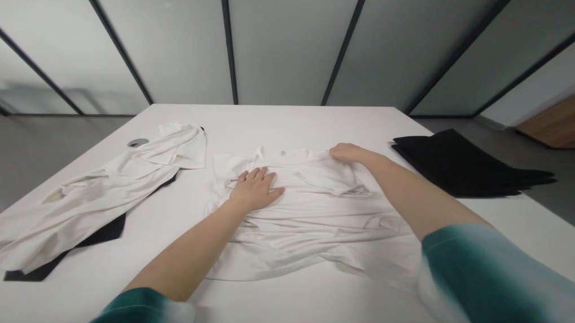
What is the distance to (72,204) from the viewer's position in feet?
0.971

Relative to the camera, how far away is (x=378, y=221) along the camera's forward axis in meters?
0.407

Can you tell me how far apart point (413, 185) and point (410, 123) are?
0.619 m

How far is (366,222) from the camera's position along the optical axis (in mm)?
402

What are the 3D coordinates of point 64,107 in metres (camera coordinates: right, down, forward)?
(-3.050, -0.977, 1.833)

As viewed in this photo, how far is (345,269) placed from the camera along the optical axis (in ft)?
1.103

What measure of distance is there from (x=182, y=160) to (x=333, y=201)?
16.57 inches

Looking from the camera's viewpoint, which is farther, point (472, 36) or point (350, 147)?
point (472, 36)

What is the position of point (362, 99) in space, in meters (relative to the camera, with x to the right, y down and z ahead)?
(0.790, -0.898, 2.041)

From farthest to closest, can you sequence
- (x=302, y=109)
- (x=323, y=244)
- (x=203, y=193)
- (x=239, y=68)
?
(x=239, y=68) → (x=302, y=109) → (x=203, y=193) → (x=323, y=244)

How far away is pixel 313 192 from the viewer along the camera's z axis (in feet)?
1.474

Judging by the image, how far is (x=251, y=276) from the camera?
0.987 ft

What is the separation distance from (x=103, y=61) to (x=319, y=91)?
221.7cm

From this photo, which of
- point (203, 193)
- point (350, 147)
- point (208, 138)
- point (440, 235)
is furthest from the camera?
point (208, 138)

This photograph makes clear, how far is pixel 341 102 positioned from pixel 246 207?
211.1 cm

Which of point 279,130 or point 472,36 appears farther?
point 472,36

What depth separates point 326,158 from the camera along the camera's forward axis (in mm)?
555

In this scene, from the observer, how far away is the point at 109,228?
12.21 inches

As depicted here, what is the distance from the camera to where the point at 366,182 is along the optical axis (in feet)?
1.646

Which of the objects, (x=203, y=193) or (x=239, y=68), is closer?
(x=203, y=193)

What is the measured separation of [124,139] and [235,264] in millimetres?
645

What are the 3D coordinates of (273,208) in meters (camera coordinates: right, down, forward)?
(-0.034, 0.135, 0.394)

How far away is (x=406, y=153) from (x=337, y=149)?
0.845 feet
